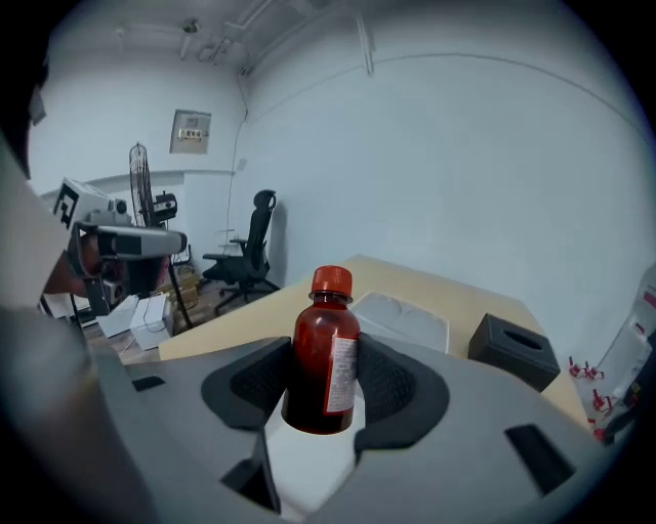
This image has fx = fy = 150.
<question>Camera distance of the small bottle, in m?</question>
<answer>Looks like 0.08 metres.</answer>
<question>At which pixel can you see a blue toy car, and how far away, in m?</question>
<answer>This photo doesn't show any blue toy car.</answer>
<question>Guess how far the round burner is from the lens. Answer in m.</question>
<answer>I can't find the round burner in this picture.</answer>
